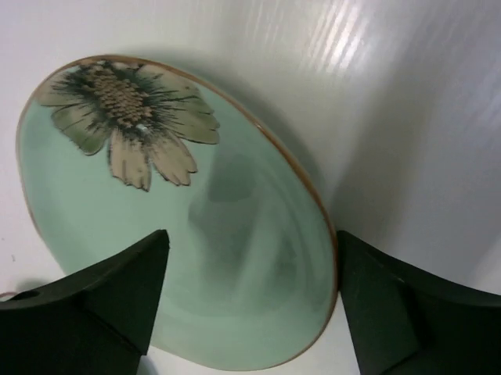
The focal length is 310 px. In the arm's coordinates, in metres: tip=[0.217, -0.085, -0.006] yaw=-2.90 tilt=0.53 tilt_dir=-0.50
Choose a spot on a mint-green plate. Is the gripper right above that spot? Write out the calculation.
Mint-green plate: pixel (227, 195)
Where the gripper would land: (251, 234)
Error right in the image ~ -0.013 m
Error up in the image ~ 0.019 m
Image right, in the arm's axes = (cos(yaw), sin(yaw)) = (cos(-2.90), sin(-2.90)) = (-0.971, -0.239)
Image up, in the arm's axes = (-sin(yaw), cos(yaw)) = (0.239, -0.971)
Move = error right * image right + error up * image up = -0.013 * (-0.971, -0.239) + 0.019 * (0.239, -0.971) = (0.017, -0.015) m
Goal = tip + move = (0.217, -0.085) + (0.017, -0.015) = (0.234, -0.100) m
Distance to move = sqrt(0.017**2 + (-0.015)**2) = 0.023 m
Lined up (within 0.02 m)? 0.023 >= 0.02, so no
